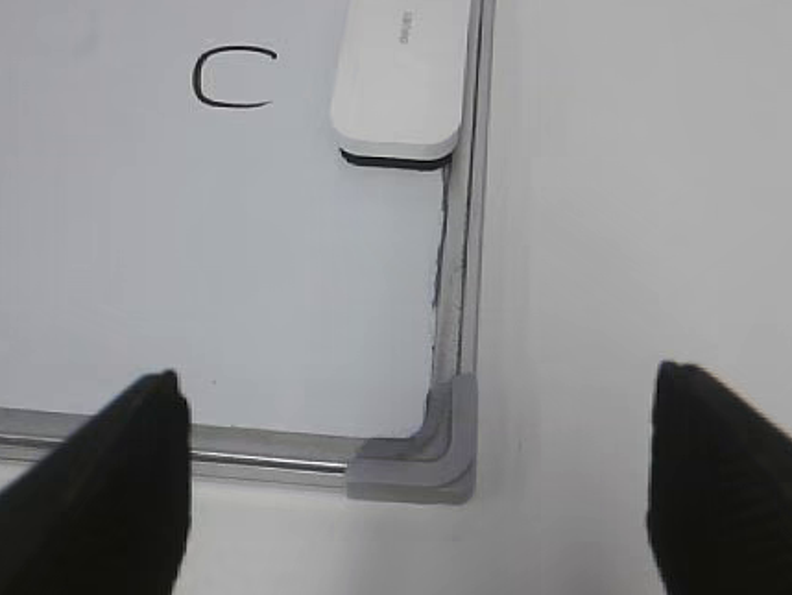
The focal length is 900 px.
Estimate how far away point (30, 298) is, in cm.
37.9
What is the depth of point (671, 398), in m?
0.11
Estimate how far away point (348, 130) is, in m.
0.41
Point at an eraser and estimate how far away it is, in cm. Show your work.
Pixel: (407, 58)
Edges: (340, 50), (465, 61)
Size in the image = sqrt((465 - 340)^2 + (61 - 50)^2) = 125 px
True size: about 6.1 cm
Depth = focal length * true size / size in the image = 900 * 6.1 / 125 = 43.9 cm
